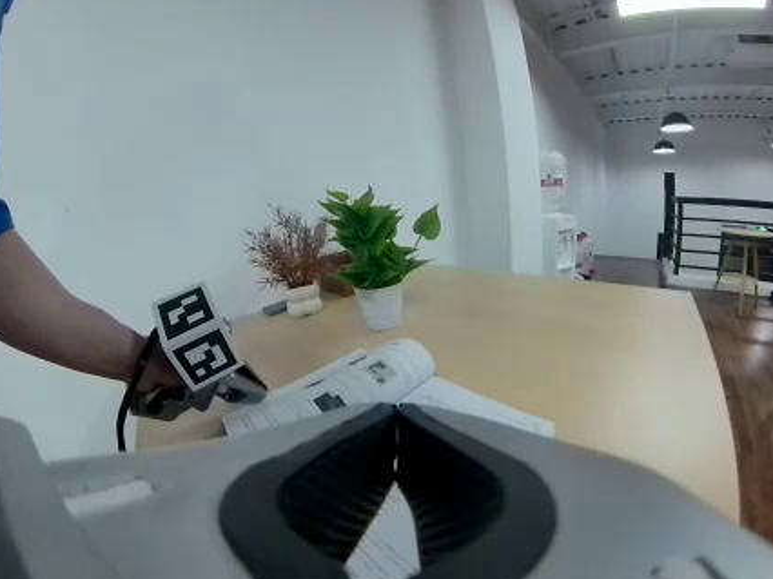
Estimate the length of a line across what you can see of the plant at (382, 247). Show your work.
Actual span ~ 15.9 cm
Endpoints: (379, 205), (386, 286)
Span in pixels = sqrt((386 - 379)**2 + (286 - 205)**2) = 81 px
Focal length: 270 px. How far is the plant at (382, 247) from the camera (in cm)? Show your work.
Distance from the camera = focal length * actual span / span in pixels = 270 * 15.9 / 81 = 53.0 cm
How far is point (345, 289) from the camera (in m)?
0.817
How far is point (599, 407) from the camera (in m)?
0.265
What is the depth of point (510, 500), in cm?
4.8
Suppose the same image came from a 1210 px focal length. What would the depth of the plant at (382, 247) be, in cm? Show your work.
Distance from the camera = focal length * actual span / span in pixels = 1210 * 15.9 / 81 = 237.5 cm
